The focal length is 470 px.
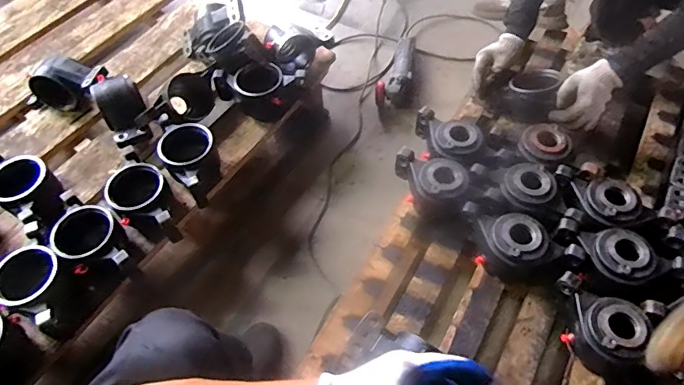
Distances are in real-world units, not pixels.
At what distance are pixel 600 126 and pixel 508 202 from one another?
1.205ft

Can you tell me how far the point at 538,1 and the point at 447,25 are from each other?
392 millimetres

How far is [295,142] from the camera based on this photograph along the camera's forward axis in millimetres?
1288

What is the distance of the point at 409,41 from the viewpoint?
1.459 m

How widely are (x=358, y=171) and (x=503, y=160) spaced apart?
1.219 feet

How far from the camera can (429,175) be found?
0.951 m

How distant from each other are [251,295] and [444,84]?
0.861 m

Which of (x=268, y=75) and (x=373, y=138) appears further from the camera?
(x=373, y=138)

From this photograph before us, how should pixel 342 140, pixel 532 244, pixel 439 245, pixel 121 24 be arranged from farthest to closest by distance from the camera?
pixel 121 24 > pixel 342 140 > pixel 439 245 > pixel 532 244

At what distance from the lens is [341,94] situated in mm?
1395

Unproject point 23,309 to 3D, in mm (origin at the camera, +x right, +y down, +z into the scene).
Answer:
(-550, 202, 809)

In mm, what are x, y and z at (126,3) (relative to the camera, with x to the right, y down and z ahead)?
(-696, -610, 1512)

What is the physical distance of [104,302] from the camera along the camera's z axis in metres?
0.913

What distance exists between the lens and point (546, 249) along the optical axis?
2.800 feet

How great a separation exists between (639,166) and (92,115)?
134.8 centimetres

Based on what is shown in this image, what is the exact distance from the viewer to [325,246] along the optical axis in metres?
1.100

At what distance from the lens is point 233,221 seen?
1145 mm

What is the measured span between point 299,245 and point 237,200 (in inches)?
8.38

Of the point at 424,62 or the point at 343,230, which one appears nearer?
the point at 343,230

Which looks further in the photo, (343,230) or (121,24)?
(121,24)

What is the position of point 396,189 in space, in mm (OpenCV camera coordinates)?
(133, -8, 1145)

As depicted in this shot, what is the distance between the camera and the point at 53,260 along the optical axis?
863 millimetres

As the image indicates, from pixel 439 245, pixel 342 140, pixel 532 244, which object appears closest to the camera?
pixel 532 244
